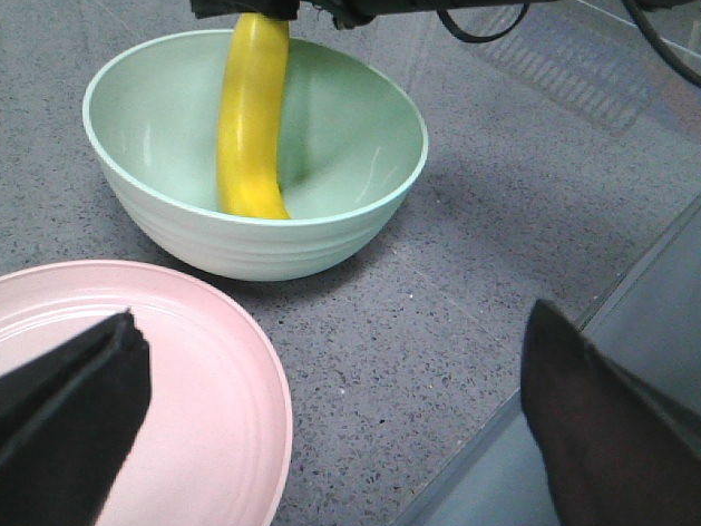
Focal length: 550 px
Of the banana at (251,117) and the spot at (684,213), the one nearer the lens is the banana at (251,117).
The camera is separated from the spot at (396,51) by 0.622 m.
The estimated depth of the spot at (229,447) from the camera is 0.273 m.
